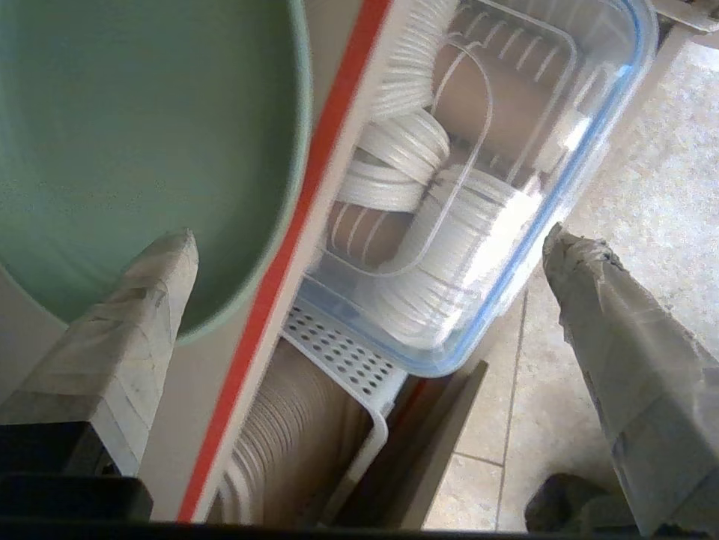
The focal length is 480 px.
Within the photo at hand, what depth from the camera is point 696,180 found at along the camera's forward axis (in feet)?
1.794

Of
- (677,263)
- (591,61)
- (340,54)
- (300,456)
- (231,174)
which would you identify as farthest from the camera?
(677,263)

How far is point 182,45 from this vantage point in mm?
189

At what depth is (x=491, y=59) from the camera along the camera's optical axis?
358 mm

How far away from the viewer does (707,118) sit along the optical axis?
1.737 feet

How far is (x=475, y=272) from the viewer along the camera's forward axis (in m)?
0.364

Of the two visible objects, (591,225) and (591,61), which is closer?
(591,61)

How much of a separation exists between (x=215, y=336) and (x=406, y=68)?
25.4 cm

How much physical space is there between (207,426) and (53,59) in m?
0.189

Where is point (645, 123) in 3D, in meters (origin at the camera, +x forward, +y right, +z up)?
(0.554, 0.322, 0.165)

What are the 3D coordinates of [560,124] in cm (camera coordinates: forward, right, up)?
(31.7, 13.0, 9.4)

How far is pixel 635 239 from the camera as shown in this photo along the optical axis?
1.930 ft

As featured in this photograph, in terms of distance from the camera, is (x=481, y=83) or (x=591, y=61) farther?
(x=481, y=83)

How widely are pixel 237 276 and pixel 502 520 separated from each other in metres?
0.751

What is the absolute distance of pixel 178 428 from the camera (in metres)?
0.238

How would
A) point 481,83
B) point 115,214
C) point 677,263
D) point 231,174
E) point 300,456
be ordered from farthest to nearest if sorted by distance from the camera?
point 677,263 → point 300,456 → point 481,83 → point 115,214 → point 231,174

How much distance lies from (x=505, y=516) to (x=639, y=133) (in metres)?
0.579

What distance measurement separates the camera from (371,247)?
410 mm

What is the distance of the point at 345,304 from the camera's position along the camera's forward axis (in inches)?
16.78

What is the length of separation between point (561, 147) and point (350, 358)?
0.299 meters

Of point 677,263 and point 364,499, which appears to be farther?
point 677,263

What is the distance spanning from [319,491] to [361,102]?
18.44 inches

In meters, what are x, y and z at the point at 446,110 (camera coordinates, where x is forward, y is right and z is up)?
(0.387, 0.069, 0.126)
